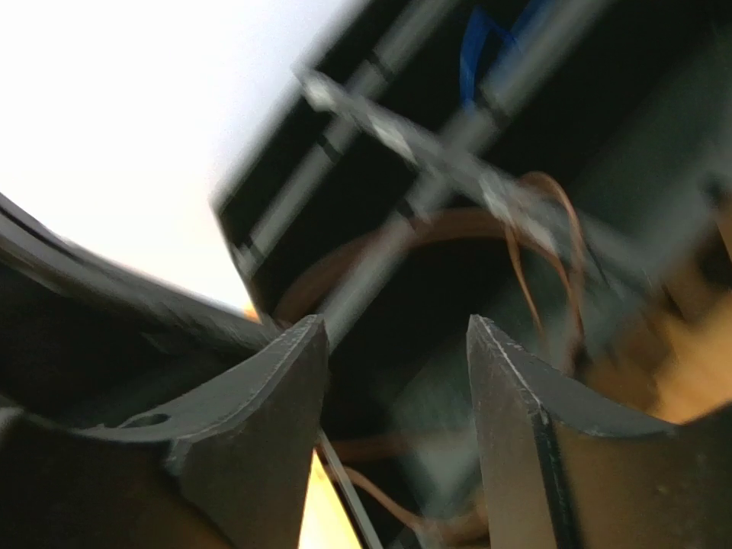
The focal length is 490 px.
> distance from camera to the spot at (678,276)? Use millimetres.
It's 145 millimetres away.
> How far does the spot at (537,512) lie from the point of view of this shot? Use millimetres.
About 70 millimetres from the camera.
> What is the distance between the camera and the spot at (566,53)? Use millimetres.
Its depth is about 220 millimetres.
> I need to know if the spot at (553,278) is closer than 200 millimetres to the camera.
no
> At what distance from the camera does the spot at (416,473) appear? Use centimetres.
It's roughly 27.2 centimetres from the lens.
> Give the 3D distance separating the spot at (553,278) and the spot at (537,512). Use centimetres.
Estimated: 20.6 centimetres.
